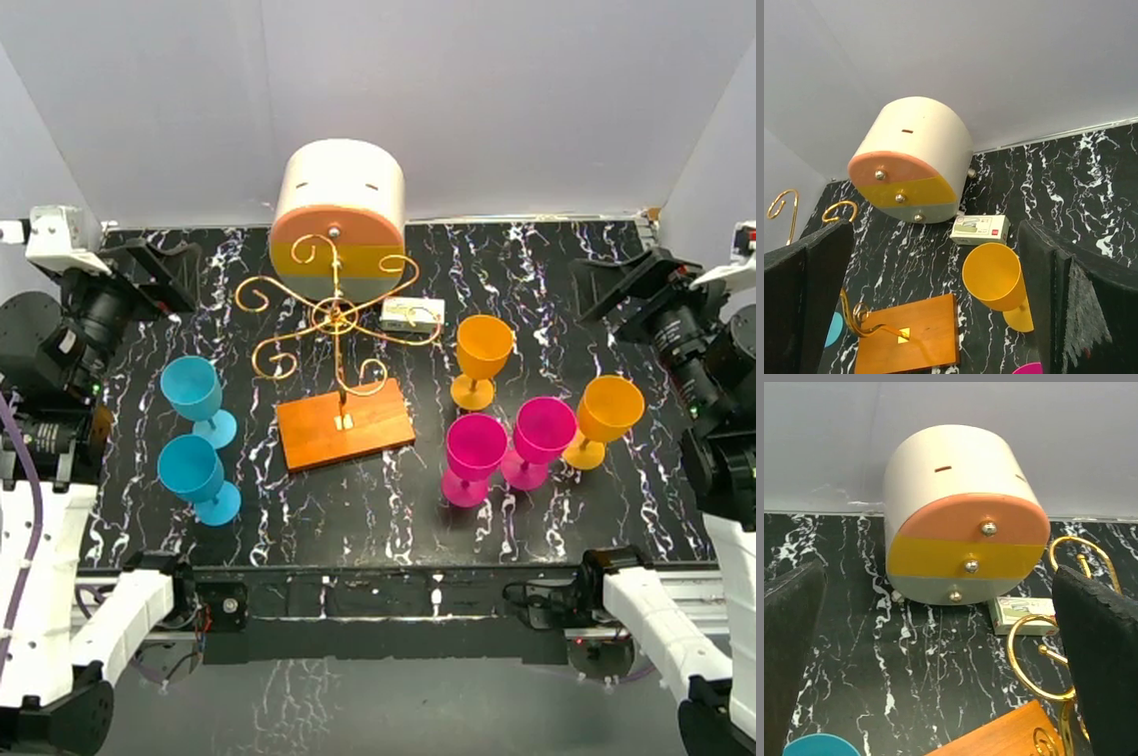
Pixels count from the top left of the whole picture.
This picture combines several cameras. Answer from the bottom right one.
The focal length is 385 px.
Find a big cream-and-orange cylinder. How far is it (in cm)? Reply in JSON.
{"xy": [963, 515], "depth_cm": 48.0}
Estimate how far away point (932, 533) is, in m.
0.492
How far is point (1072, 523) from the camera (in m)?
0.902
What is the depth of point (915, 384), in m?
0.614
